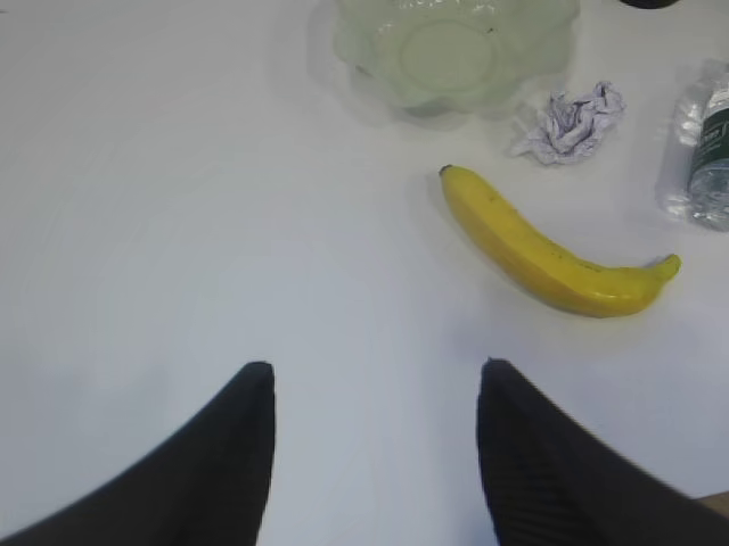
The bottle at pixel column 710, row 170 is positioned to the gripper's right.
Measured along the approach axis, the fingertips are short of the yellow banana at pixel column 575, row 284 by 26.8 cm.
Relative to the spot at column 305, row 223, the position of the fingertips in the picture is lower.
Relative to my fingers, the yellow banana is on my right.
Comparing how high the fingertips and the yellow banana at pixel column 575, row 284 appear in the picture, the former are lower.
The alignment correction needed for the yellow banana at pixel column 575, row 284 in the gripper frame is 14.6 cm to the right and 9.2 cm down.
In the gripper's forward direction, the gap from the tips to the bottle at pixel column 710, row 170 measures 32.7 cm.
